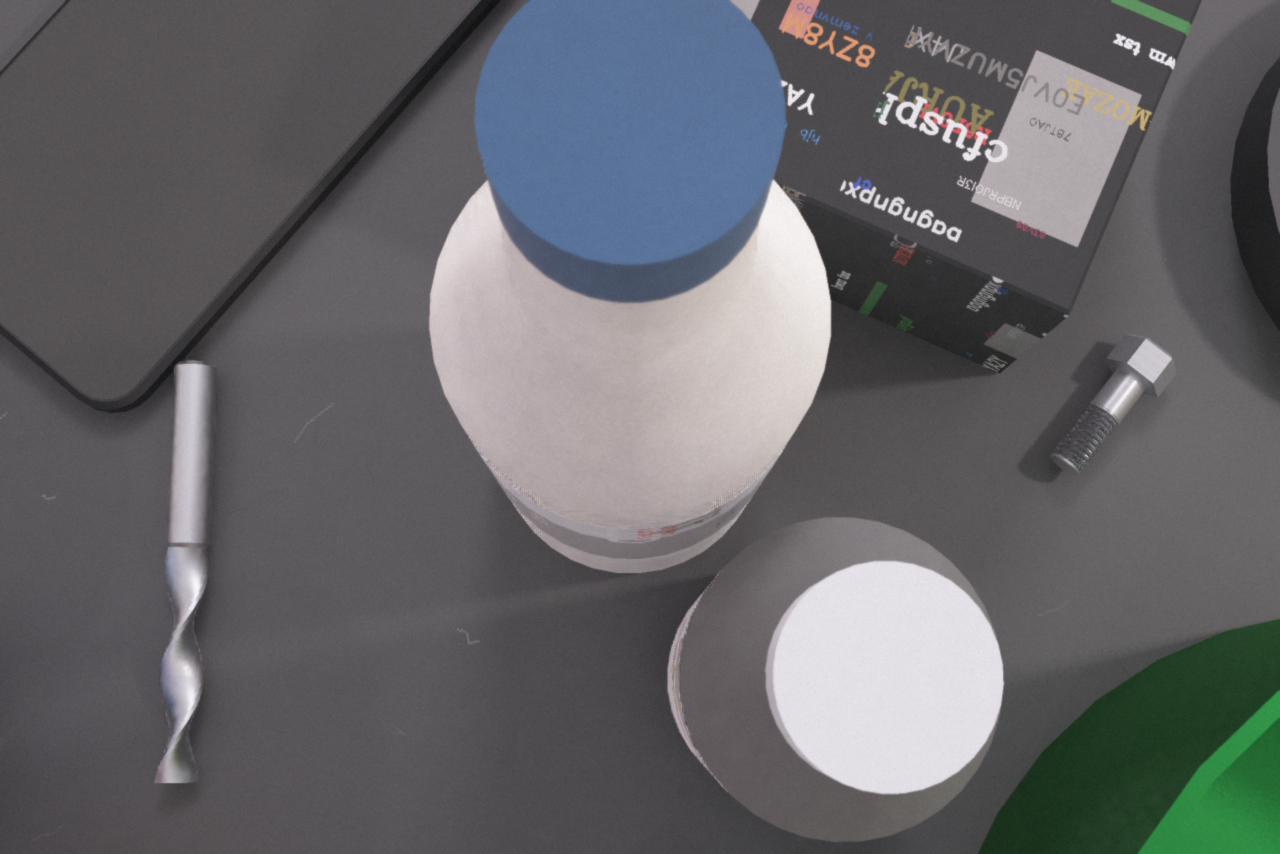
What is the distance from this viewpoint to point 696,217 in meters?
0.166

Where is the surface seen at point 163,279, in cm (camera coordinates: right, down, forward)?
(-10.8, -3.3, 39.3)

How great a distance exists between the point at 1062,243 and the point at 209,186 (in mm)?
190

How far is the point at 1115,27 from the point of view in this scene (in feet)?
1.124

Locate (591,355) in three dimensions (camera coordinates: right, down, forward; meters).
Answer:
(-0.006, -0.009, 0.212)

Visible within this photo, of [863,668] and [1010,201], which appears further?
[1010,201]

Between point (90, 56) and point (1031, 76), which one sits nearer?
point (1031, 76)

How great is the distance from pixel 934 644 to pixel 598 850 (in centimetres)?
17.5

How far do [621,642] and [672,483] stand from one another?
0.485ft

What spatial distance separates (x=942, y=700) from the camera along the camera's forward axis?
8.90 inches

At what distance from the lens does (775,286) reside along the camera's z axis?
23.0 centimetres

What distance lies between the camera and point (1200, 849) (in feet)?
1.246

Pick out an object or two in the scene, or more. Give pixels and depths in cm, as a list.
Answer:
- bottle [630,278]: 17.1 cm

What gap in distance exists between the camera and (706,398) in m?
0.229

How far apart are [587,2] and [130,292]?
24.9 centimetres

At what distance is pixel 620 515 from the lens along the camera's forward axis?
0.843ft

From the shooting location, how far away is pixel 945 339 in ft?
1.280

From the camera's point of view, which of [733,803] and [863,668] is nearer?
[863,668]
